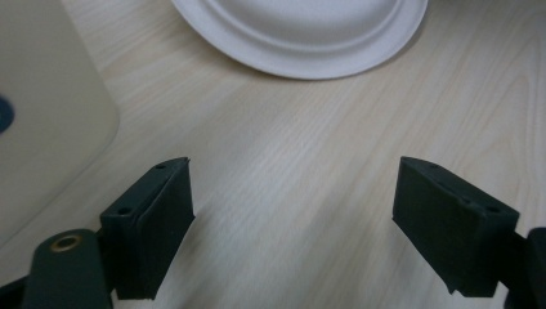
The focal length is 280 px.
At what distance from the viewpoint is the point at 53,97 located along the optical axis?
8.9cm

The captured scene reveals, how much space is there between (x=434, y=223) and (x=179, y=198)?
71mm

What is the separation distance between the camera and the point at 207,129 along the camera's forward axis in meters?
0.14

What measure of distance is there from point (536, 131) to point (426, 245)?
13.4cm

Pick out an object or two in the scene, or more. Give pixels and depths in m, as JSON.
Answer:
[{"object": "bin", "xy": [39, 129], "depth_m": 0.090}]

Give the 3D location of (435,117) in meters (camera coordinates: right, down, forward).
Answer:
(0.091, -0.021, 0.156)

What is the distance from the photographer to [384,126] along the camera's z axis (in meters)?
0.15

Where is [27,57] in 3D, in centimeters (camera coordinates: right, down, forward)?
(-6.9, -2.7, 7.8)

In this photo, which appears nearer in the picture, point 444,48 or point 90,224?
point 90,224

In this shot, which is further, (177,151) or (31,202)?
(177,151)

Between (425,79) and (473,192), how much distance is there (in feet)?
0.42

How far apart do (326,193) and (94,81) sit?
106 millimetres

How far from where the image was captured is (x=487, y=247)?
0.06 meters

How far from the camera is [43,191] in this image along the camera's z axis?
10.3 cm

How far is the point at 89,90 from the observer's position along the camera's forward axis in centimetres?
10.3

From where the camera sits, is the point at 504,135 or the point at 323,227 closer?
the point at 323,227

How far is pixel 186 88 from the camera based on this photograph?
0.15m

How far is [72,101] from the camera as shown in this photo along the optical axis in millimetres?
96
